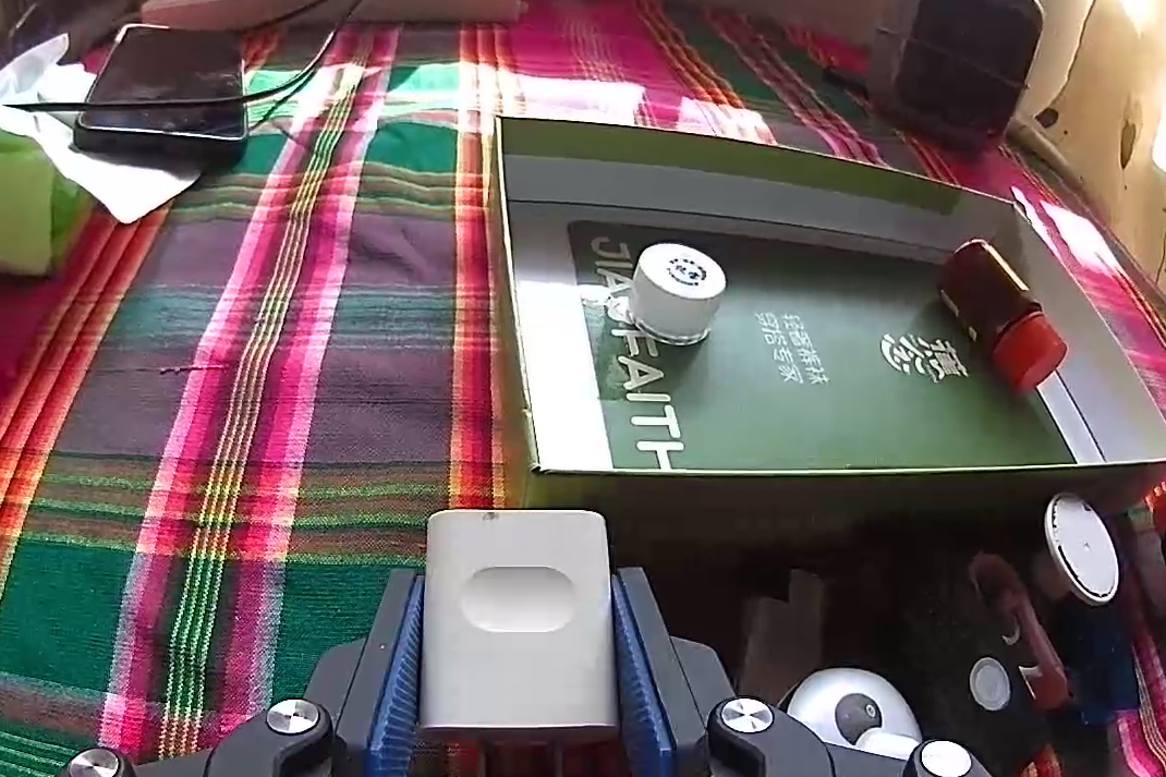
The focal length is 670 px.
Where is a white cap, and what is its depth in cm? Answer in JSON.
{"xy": [677, 292], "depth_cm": 18.5}
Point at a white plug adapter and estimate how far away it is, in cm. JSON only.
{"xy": [519, 623], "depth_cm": 10.7}
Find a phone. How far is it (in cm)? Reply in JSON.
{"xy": [165, 87], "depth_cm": 25.2}
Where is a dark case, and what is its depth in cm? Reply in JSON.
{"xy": [967, 656], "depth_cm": 11.9}
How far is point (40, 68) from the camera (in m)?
0.220
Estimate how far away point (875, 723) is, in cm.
11.1
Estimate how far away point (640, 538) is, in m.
0.141
